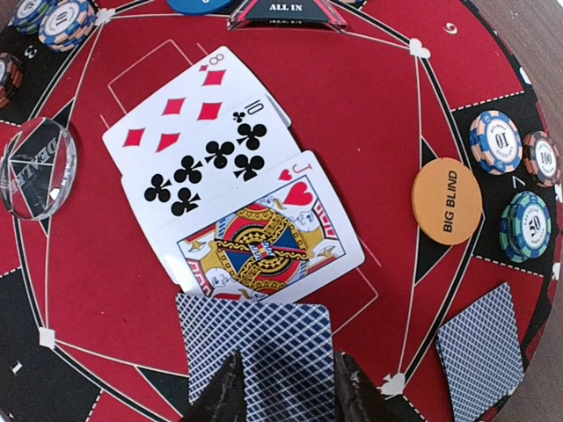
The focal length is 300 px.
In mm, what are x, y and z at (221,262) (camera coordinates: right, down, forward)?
(-30, 25, 134)

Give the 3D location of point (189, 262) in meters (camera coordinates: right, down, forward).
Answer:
(-0.045, 0.025, 0.133)

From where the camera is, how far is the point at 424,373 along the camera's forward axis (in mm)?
142

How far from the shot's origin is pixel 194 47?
147 millimetres

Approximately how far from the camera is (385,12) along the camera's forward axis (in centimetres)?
16.1

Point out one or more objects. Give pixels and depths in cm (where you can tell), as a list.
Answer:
- clear dealer puck [36,167]
- mat [369,114]: 15.2 cm
- face-down card [255,352]: 9.9 cm
- orange big blind disc [446,201]: 14.7 cm

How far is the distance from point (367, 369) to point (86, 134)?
0.20 m

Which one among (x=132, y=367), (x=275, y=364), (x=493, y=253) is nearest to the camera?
(x=275, y=364)

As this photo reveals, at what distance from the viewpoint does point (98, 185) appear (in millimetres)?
136

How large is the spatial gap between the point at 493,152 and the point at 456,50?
0.254 feet

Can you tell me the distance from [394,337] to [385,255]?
0.04 metres

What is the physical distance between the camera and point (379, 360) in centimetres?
14.0

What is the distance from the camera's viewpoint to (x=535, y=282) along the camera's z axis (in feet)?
0.50

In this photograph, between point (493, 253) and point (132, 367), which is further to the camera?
point (493, 253)

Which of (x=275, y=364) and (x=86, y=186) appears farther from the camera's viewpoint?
(x=86, y=186)

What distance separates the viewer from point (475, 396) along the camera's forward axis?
5.55 inches

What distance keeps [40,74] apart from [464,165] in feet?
0.91

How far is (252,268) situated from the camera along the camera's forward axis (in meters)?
0.14
